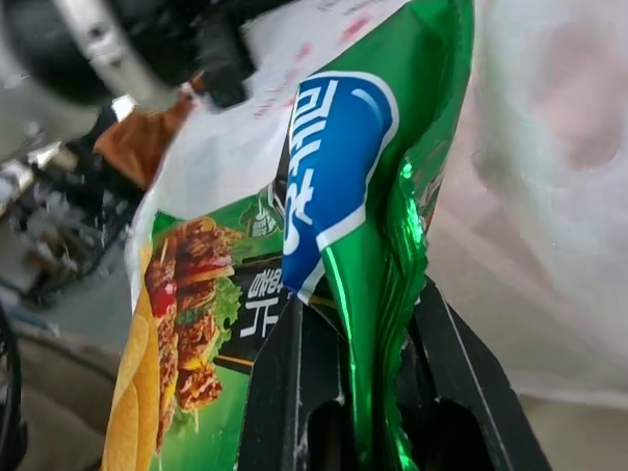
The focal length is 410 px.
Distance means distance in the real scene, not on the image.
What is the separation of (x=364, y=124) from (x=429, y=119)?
1.5 centimetres

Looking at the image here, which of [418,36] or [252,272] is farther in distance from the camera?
[252,272]

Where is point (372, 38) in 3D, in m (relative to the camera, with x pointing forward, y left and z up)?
(0.082, -0.012, 0.039)

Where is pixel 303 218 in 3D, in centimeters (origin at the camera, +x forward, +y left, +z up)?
(6.6, 0.2, 0.3)

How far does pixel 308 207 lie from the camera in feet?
0.216

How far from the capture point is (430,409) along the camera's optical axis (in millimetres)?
60

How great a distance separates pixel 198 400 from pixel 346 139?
0.086 meters

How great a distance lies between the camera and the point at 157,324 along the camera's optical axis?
0.480 ft

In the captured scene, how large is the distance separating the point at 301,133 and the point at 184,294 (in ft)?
0.309

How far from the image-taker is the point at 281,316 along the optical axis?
71 millimetres

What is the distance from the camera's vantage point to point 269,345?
6.7 cm

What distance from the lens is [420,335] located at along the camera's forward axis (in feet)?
0.216

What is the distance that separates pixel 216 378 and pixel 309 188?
72mm

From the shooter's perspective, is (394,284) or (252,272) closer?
(394,284)

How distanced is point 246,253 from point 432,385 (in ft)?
0.303

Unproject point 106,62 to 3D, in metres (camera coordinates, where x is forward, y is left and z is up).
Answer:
(0.144, 0.073, 0.061)

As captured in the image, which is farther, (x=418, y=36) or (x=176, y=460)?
(x=176, y=460)

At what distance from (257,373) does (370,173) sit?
3.7cm

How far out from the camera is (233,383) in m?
0.110

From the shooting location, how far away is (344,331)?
0.204 feet

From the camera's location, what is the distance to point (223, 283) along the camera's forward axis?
0.138m
